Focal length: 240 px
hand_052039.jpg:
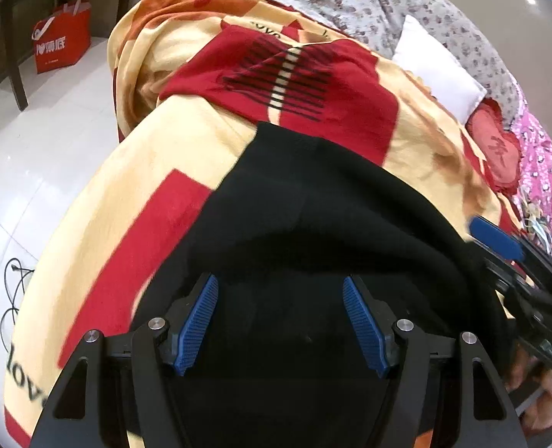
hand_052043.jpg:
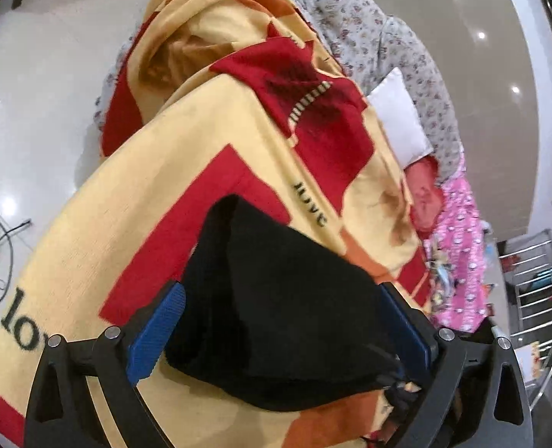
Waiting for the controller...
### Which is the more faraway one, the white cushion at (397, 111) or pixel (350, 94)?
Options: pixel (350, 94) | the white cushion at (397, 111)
the white cushion at (397, 111)

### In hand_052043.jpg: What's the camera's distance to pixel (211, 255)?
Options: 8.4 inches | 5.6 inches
5.6 inches

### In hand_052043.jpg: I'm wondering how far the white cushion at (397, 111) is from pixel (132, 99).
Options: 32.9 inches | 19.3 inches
32.9 inches

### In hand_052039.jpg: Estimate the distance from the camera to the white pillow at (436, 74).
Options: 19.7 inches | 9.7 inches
19.7 inches

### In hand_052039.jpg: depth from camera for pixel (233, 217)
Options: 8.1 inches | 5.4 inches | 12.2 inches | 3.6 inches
5.4 inches

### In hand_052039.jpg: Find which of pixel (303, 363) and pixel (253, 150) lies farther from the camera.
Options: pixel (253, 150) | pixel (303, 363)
pixel (253, 150)

